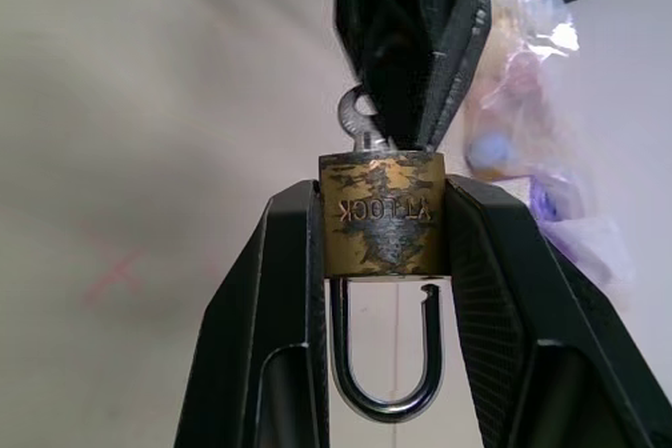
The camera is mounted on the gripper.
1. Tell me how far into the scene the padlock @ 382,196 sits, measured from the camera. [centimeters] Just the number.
9.1
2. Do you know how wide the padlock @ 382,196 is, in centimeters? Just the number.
2.1
